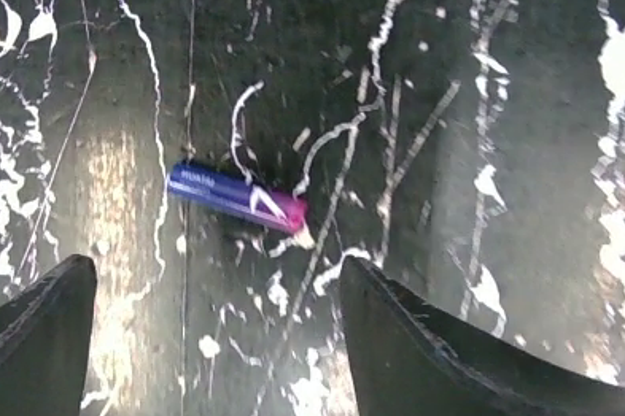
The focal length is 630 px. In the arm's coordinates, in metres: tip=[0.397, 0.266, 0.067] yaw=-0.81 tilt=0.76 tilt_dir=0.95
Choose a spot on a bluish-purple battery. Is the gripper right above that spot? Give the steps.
Bluish-purple battery: at (275, 210)
Spot straight below the gripper: (250, 234)
Gap right in the picture ≈ 0.009 m
Gap up in the picture ≈ 0.009 m
Picture right, in the arm's axes = (cos(yaw), sin(yaw)) = (cos(-0.81), sin(-0.81)) = (0.689, -0.724)
Picture up, in the arm's axes = (-sin(yaw), cos(yaw)) = (0.724, 0.689)
Move = gap right × picture right + gap up × picture up = 0.009 × (0.689, -0.724) + 0.009 × (0.724, 0.689) = (0.013, 0.000) m
Goal = tip + move = (0.397, 0.266) + (0.013, 0.000) = (0.410, 0.266) m
Length of the move = √(0.013² + 0.000²) = 0.013 m
Lined up (within 0.02 m)? 0.013 < 0.02, so yes
